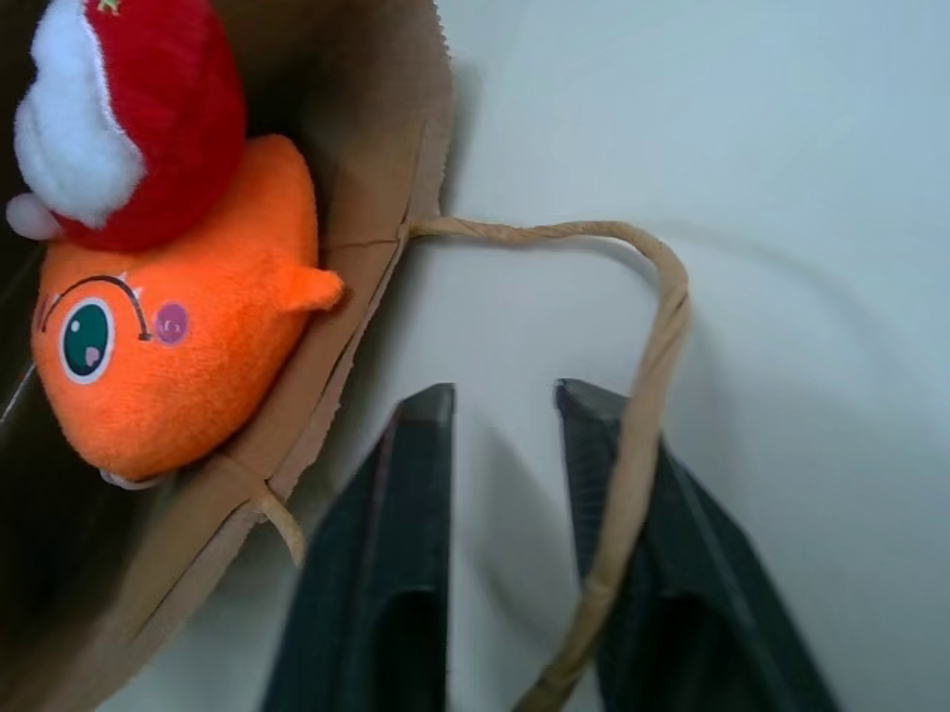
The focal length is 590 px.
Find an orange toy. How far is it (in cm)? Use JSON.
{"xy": [164, 344], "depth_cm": 12.4}
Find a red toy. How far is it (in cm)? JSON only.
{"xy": [129, 114], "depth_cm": 10.8}
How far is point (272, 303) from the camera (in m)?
0.133
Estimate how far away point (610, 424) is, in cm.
7.3
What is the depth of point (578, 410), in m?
0.083
